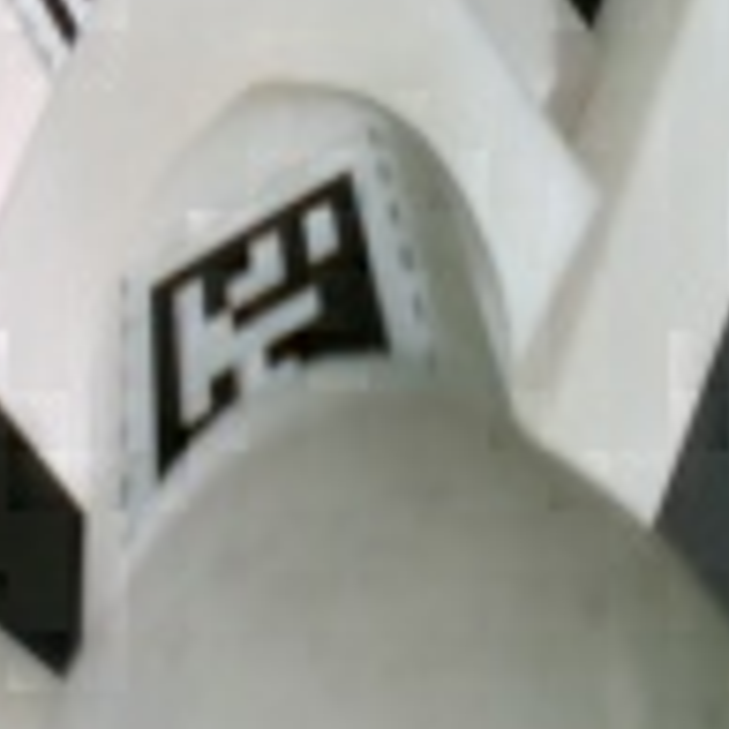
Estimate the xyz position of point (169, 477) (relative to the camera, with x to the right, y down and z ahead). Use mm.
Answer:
(-15, 5, 92)

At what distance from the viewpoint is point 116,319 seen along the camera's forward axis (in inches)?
4.42

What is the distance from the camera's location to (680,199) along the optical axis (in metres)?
0.18

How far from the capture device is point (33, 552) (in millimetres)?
205

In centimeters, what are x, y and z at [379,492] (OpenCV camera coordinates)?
(0.1, 0.4, 6.9)

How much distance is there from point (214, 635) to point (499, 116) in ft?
0.29

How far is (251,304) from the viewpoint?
10.3 cm

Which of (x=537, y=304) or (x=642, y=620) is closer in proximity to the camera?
(x=642, y=620)

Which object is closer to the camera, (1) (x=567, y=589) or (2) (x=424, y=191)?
(1) (x=567, y=589)

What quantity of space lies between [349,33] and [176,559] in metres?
0.07

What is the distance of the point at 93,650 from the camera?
7.1 centimetres

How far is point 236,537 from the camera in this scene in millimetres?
68

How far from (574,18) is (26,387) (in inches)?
4.01

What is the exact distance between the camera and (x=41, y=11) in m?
0.18

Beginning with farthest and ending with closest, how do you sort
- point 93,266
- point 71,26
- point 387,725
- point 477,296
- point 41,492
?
point 41,492 → point 71,26 → point 93,266 → point 477,296 → point 387,725

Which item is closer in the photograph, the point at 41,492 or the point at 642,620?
the point at 642,620

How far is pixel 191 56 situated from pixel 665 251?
0.270ft

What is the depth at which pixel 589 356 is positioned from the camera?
0.19 meters

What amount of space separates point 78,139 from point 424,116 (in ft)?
0.14

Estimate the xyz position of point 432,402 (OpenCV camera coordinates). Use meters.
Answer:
(0.005, 0.001, 0.081)

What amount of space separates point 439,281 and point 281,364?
1.4cm

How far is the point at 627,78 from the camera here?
7.56 inches

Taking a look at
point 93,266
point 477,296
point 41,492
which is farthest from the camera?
point 41,492
